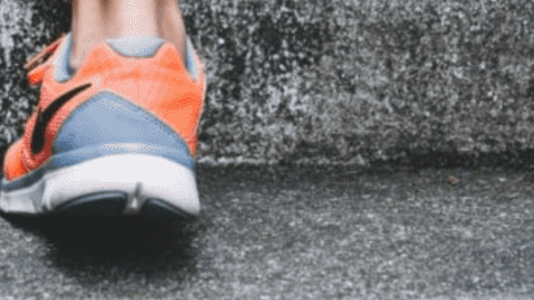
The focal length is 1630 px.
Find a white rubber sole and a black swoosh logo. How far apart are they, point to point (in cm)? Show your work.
White rubber sole: pixel (109, 186), depth ≈ 77.1 cm
Black swoosh logo: pixel (48, 117), depth ≈ 81.1 cm
Difference in the image plane ≈ 4.4 cm
Depth difference = 81.1 − 77.1 = 4.0 cm
Distance = √(difference in the image plane² + depth difference²) = √(4.4² + 4.0²) = 5.9 cm
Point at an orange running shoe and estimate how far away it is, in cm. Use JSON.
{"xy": [109, 131], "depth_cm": 78.3}
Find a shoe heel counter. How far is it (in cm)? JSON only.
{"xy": [116, 133], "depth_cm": 78.1}
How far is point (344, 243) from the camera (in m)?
0.816
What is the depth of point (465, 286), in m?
0.770
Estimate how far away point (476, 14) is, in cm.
91.9
